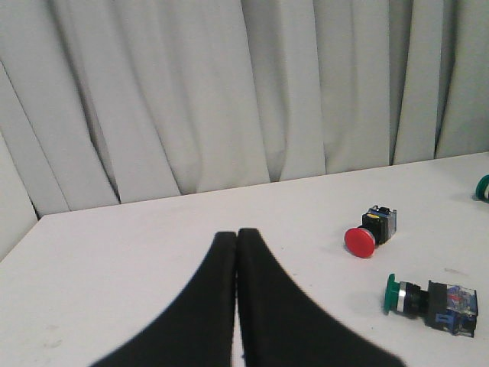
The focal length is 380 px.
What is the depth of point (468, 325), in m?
0.322
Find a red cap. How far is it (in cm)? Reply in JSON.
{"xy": [359, 238], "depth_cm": 43.6}
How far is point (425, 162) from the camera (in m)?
0.670
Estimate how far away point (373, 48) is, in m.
0.572
